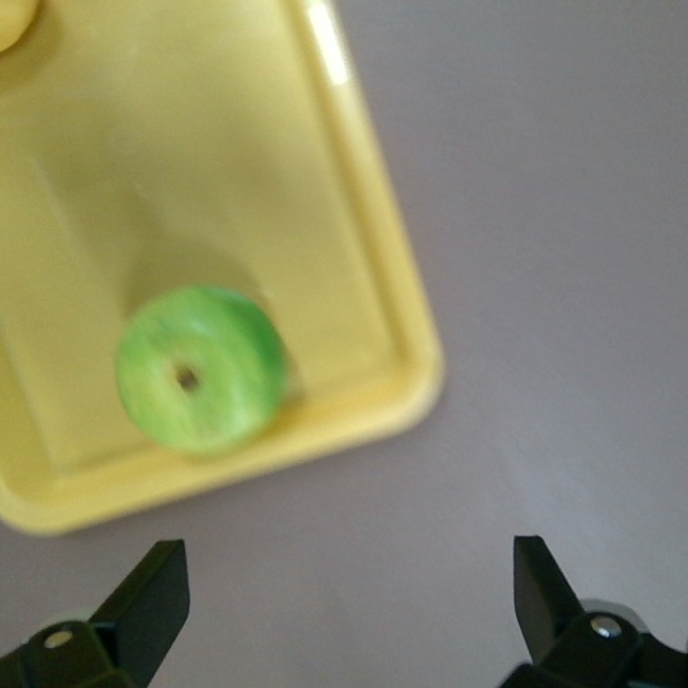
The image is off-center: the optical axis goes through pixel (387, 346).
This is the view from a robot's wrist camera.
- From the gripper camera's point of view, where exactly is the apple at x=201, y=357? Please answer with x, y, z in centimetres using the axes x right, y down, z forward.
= (-8.5, 0.5, 25.2)
